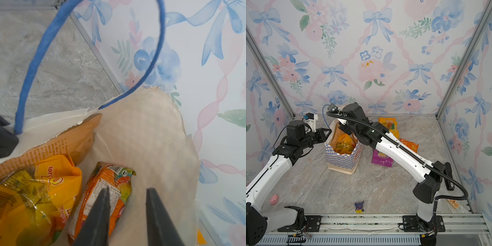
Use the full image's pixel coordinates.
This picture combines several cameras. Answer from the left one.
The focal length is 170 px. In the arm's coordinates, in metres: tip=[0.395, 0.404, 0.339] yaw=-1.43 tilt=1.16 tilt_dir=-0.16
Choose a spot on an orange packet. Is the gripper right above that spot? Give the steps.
Orange packet: pixel (112, 183)
Going straight down, the gripper lands at: (40, 216)
Error right in the image: about 0.097 m
Error up in the image: about 0.044 m
Image right, in the arm's axes = (cos(yaw), sin(yaw)) = (cos(-1.43), sin(-1.43)) = (0.140, -0.990)
Image up, in the arm's axes = (-sin(yaw), cos(yaw)) = (0.990, 0.140)
Move = error right * image right + error up * image up = 0.097 * (0.140, -0.990) + 0.044 * (0.990, 0.140) = (0.057, -0.090) m
Target = tip + move = (0.395, 0.404) + (0.057, -0.090) = (0.452, 0.314) m
Distance to move = sqrt(0.057^2 + (-0.090)^2) = 0.107 m
Lined up (within 0.02 m)? 0.107 >= 0.02, so no
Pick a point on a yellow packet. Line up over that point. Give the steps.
Yellow packet: pixel (23, 201)
Going straight down, the gripper lands at: (40, 216)
Error right in the image: about -0.026 m
Error up in the image: about 0.016 m
Image right, in the arm's axes = (cos(yaw), sin(yaw)) = (cos(-1.43), sin(-1.43)) = (0.140, -0.990)
Image up, in the arm's axes = (-sin(yaw), cos(yaw)) = (0.990, 0.140)
Move = error right * image right + error up * image up = -0.026 * (0.140, -0.990) + 0.016 * (0.990, 0.140) = (0.012, 0.028) m
Target = tip + move = (0.395, 0.404) + (0.012, 0.028) = (0.407, 0.432) m
Distance to move = sqrt(0.012^2 + 0.028^2) = 0.030 m
Lined up before moving (within 0.02 m)? 0.030 >= 0.02, so no
